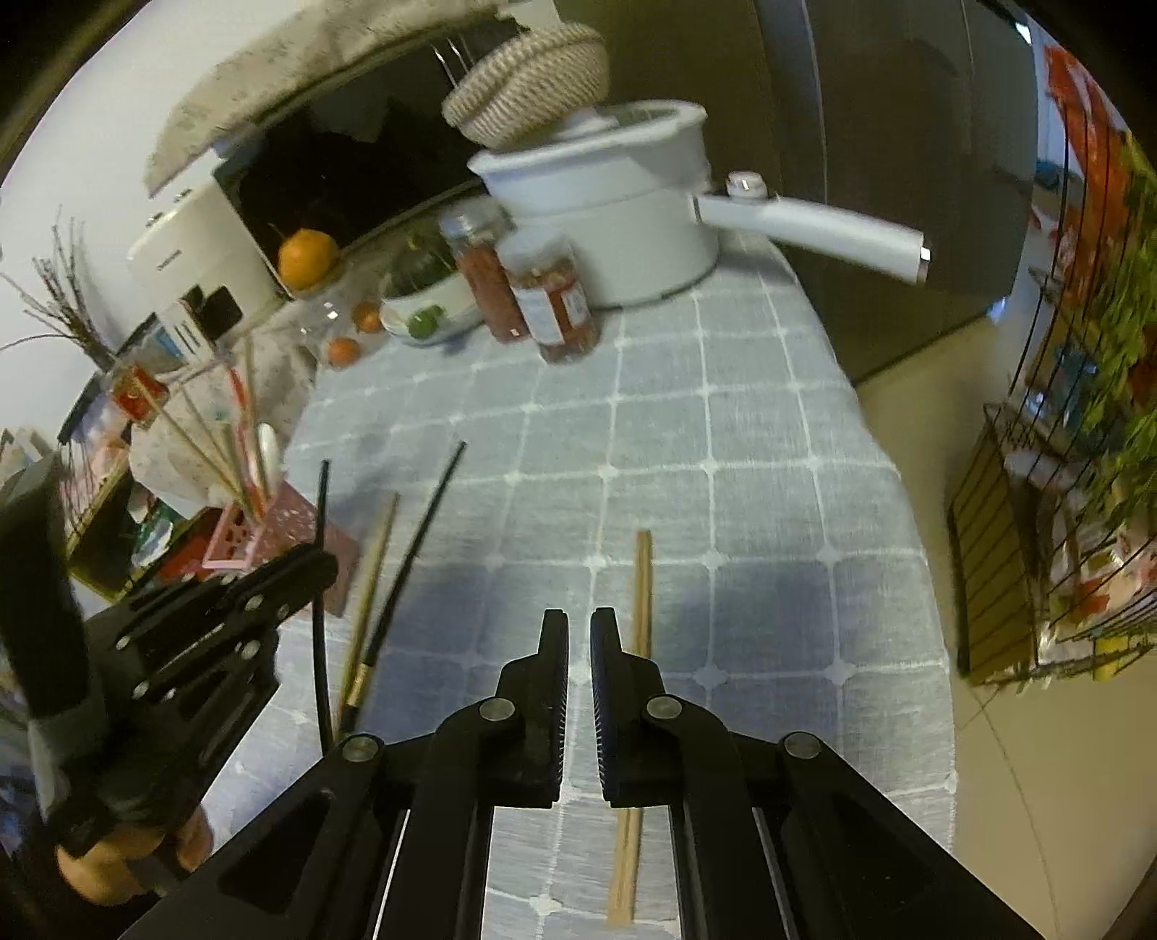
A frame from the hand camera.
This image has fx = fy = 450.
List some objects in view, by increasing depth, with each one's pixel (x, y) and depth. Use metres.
1. wooden chopstick: [622, 890], 0.164 m
2. white electric pot: [628, 186], 0.291 m
3. glass spice jar: [539, 265], 0.307 m
4. wooden chopstick: [369, 572], 0.324 m
5. glass spice jar: [472, 228], 0.326 m
6. orange fruit: [305, 257], 0.387 m
7. green fruit: [423, 324], 0.393 m
8. white bowl: [453, 293], 0.412 m
9. orange fruit: [342, 352], 0.501 m
10. orange fruit: [365, 314], 0.518 m

